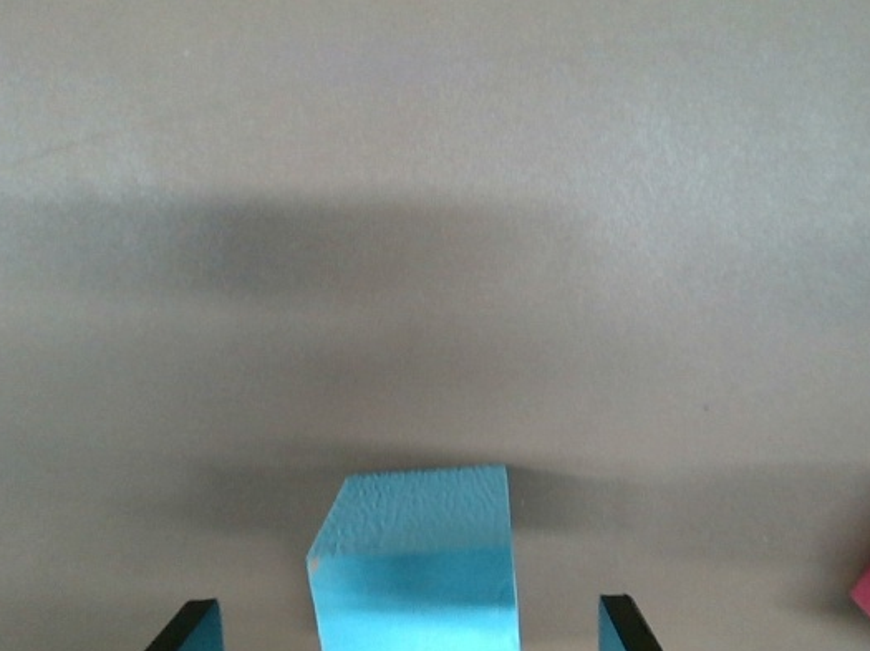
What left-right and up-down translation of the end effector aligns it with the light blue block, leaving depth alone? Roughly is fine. To face the light blue block head-on, the hand should translate 0.00 metres right and 0.01 metres down.
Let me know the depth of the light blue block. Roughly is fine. The light blue block sits 0.17 metres from the camera.
